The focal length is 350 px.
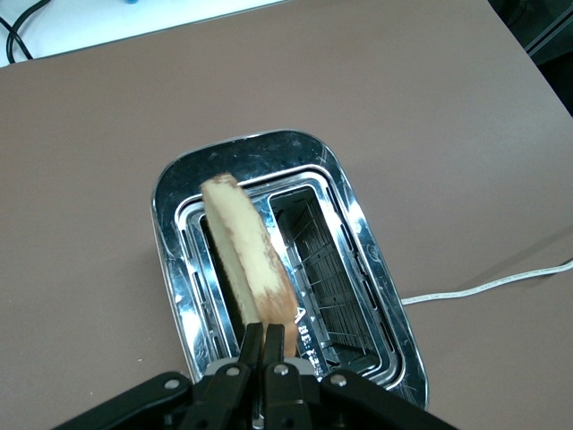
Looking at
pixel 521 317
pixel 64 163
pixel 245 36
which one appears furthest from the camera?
pixel 245 36

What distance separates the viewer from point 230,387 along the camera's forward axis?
10.7 cm

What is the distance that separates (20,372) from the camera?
34.8 cm

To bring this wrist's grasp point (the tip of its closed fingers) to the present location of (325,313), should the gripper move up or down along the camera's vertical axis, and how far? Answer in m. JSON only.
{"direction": "down", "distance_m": 0.035}

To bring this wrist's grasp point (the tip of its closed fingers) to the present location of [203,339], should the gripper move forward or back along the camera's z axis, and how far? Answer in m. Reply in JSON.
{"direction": "forward", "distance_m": 0.059}

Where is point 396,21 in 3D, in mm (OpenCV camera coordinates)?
(178, -323, 568)

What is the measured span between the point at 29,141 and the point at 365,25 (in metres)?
0.509

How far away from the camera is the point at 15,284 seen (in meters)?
0.370

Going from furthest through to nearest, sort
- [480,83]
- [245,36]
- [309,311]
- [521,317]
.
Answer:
1. [480,83]
2. [245,36]
3. [521,317]
4. [309,311]

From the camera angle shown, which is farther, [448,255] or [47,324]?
[448,255]

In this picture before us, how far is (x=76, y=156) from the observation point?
1.381ft

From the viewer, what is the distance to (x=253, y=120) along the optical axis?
474 mm

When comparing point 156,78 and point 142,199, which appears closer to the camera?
point 142,199

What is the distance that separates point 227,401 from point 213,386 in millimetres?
14

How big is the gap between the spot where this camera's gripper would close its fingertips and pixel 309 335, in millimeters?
74

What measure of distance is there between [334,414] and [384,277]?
16.1 centimetres

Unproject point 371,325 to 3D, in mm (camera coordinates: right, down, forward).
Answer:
(59, 78, 247)

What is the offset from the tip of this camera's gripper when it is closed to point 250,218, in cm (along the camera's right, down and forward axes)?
(-0.9, -5.9, 1.5)

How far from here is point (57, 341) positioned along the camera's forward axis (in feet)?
1.184

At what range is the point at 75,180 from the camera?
1.352ft

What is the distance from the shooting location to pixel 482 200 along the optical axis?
1.620 feet

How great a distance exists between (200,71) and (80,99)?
161mm

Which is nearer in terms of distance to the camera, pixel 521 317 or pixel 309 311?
pixel 309 311

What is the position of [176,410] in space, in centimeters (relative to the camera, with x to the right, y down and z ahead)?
(-3.4, 5.9, 10.5)

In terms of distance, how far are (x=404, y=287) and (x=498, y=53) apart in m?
0.446

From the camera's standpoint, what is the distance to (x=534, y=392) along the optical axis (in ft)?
1.400

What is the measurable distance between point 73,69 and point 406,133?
465mm
